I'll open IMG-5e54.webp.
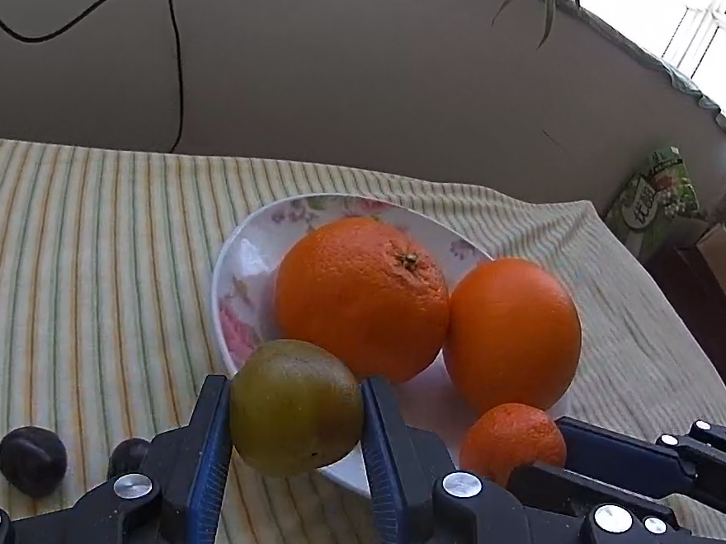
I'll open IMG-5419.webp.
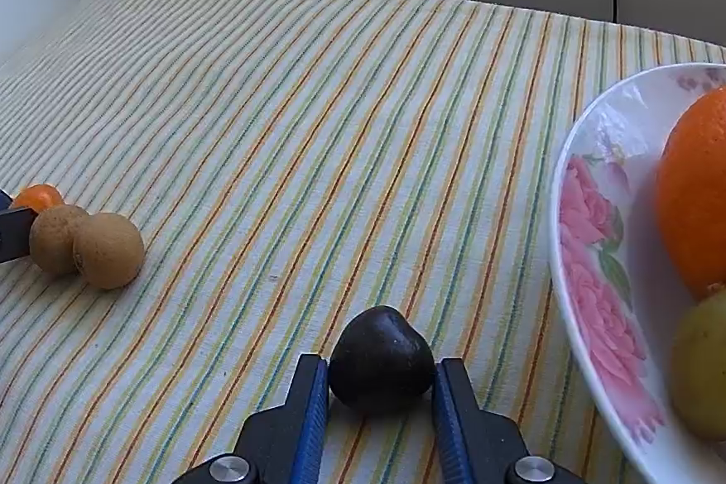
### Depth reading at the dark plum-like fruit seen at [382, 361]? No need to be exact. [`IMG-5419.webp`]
Maybe 11 centimeters.

